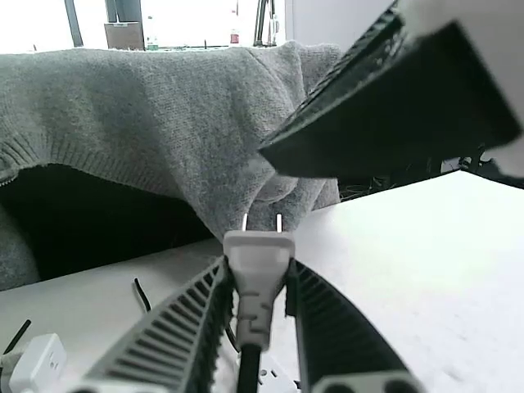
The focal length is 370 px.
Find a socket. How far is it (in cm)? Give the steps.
Position in the image: (37, 365)
Edge pixels: (21, 355), (58, 378)
Apparent size = sqrt((58 - 21)^2 + (378 - 355)^2) = 44 px
True size ≈ 3.0 cm
Depth = focal length * true size / apparent size = 370 * 3.0 / 44 = 25.2 cm
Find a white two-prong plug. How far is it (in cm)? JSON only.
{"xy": [258, 255], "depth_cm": 12.4}
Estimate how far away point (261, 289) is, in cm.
11.9
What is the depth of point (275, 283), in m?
0.120
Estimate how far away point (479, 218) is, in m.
0.457
